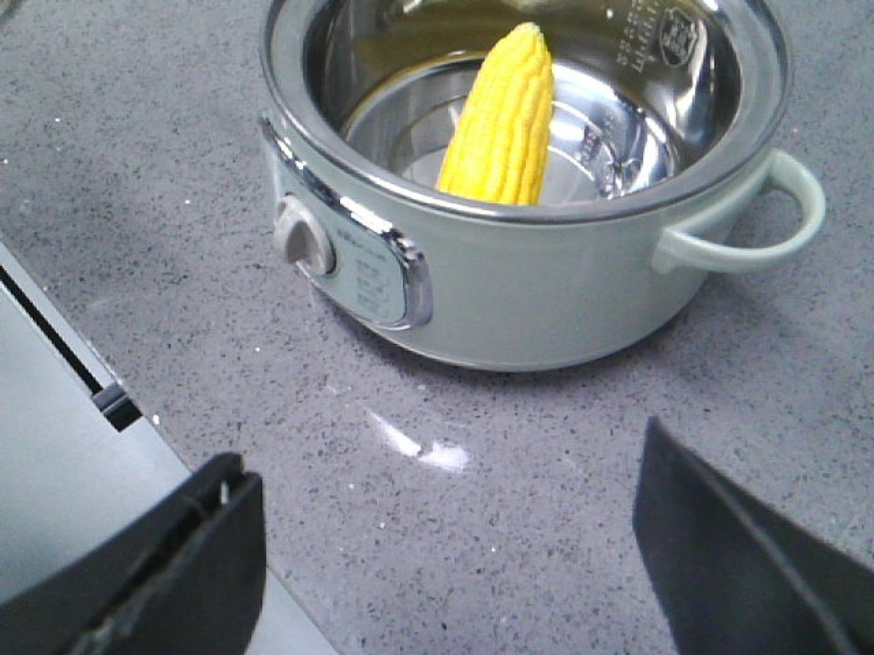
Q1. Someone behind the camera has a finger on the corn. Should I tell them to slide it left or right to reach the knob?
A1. left

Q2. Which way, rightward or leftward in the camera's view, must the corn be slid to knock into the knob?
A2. leftward

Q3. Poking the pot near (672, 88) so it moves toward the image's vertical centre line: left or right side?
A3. right

